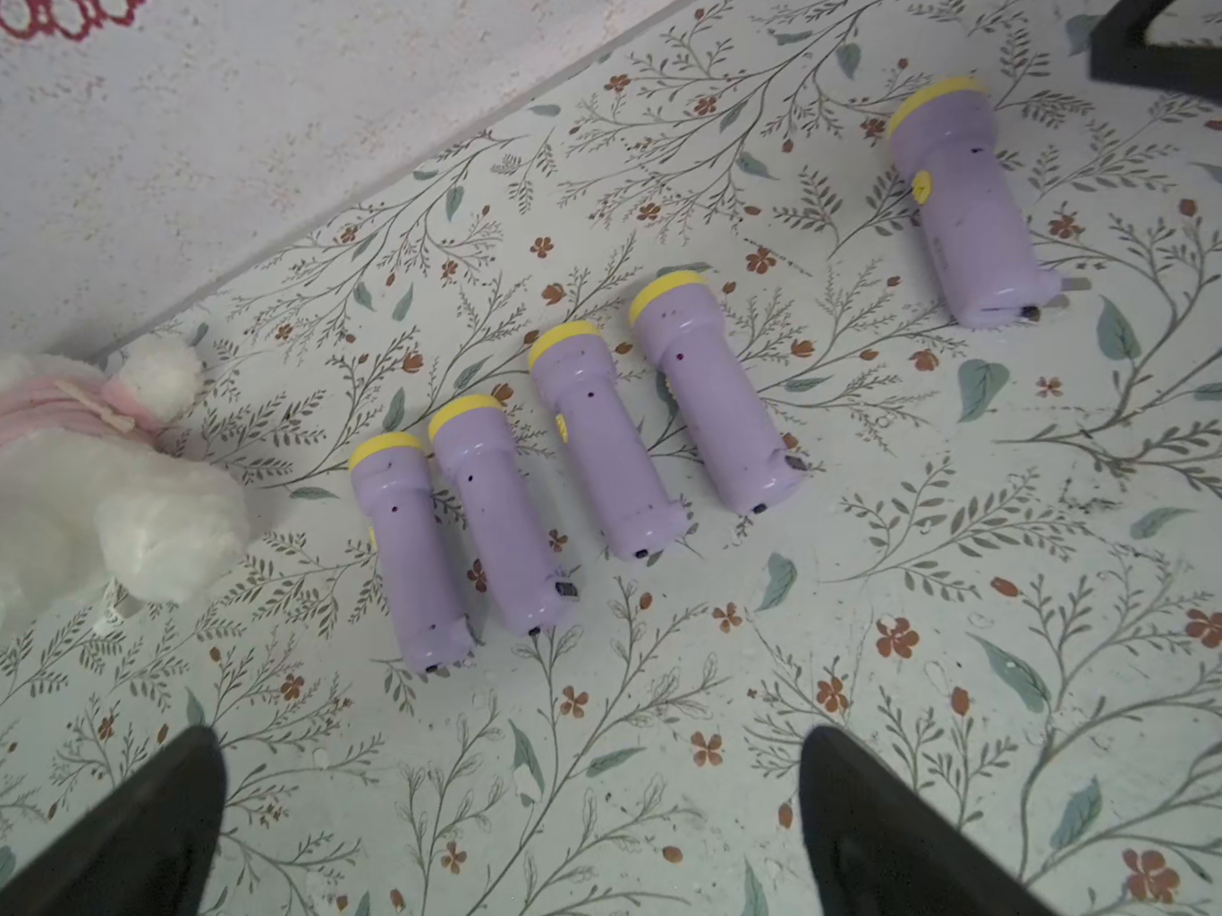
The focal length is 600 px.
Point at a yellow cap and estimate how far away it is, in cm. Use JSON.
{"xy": [678, 278], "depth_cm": 31.2}
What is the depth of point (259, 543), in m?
0.394
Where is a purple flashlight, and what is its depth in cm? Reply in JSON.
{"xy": [642, 521], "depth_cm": 28.0}
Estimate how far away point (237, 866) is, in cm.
31.6
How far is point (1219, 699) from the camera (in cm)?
21.6
